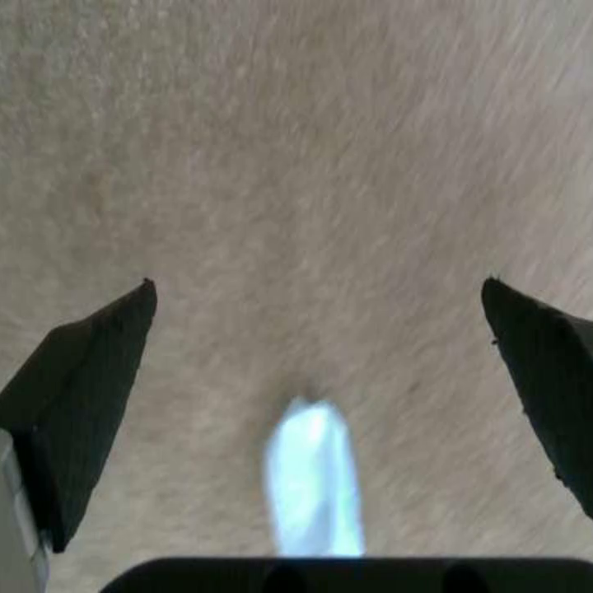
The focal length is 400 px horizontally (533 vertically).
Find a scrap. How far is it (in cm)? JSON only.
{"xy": [313, 474], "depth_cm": 26.5}
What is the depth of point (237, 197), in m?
0.265
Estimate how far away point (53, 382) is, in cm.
7.7
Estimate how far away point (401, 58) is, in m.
0.265
